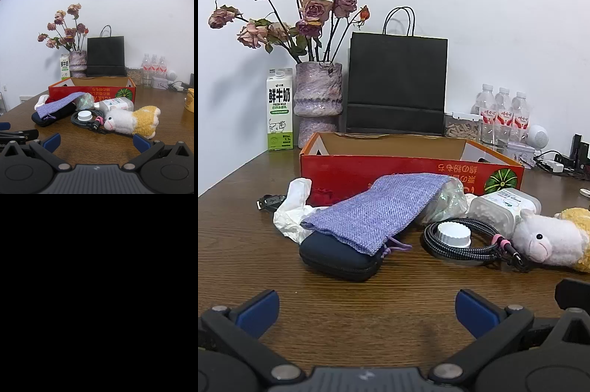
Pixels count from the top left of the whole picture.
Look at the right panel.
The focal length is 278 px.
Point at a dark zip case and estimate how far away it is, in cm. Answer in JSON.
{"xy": [337, 257], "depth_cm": 22.4}
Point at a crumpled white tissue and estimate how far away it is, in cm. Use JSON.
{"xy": [293, 209], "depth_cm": 29.3}
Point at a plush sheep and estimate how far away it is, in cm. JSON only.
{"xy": [560, 239], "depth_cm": 23.3}
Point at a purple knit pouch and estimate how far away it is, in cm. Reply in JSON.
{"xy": [370, 213], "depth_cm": 25.9}
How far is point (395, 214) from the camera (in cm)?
25.5
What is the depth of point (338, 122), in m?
0.748
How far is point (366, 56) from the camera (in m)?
0.623
